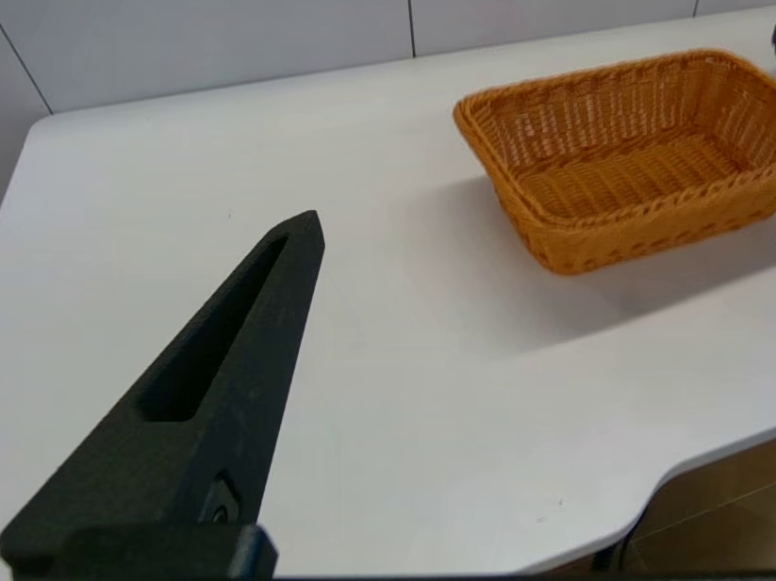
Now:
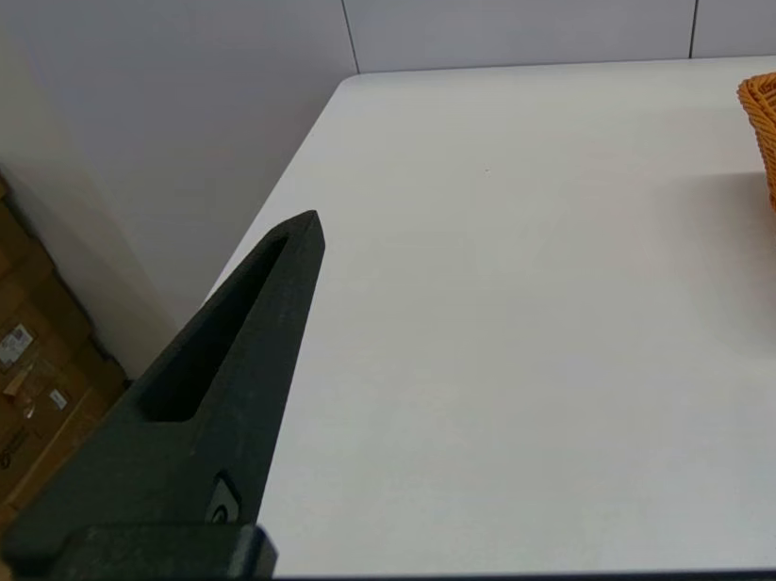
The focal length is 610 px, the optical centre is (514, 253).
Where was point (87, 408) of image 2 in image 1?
out of view
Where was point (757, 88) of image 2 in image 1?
[469, 110]
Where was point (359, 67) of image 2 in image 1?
[50, 106]
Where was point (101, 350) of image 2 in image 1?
out of view
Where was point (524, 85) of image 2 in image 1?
[250, 106]
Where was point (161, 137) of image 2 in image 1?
out of view
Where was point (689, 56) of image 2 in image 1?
[412, 54]
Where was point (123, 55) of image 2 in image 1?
out of view
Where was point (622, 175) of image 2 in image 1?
[366, 197]
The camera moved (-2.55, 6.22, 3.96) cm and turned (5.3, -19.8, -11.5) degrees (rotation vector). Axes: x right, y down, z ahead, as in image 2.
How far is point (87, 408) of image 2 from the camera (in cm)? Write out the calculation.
Match in image 1: out of view, so can't triangulate
Estimated depth ≈ 106.2 cm
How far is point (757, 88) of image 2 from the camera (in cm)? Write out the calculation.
Match in image 1: (469, 110)
Lens distortion: small
With the camera's turn undone = (469, 110) rotated by (-5.3, 19.8, 11.5) degrees = (707, 179)
Shift in y = 179 - 88 = 91 px
Pixels from centre = 179 - 253 = -74 px
Depth = (focal length * move down - pixels from centre * move ahead) / shift = (610 * 6.22 - (-74) * 3.96) / 91 = (3794.2 - (-293.04)) / 91 = 4087.24 / 91 = 44.9 cm
